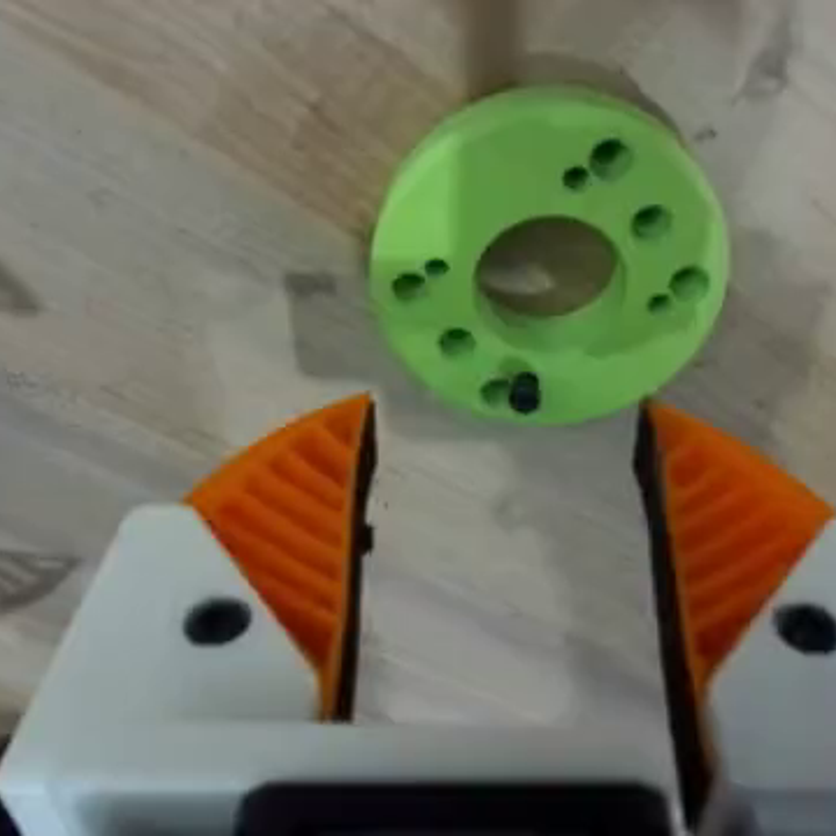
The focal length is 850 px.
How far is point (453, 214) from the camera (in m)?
0.200
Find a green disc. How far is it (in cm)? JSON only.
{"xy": [549, 152], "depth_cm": 19.0}
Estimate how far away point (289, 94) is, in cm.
19.9
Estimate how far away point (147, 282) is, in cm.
22.7
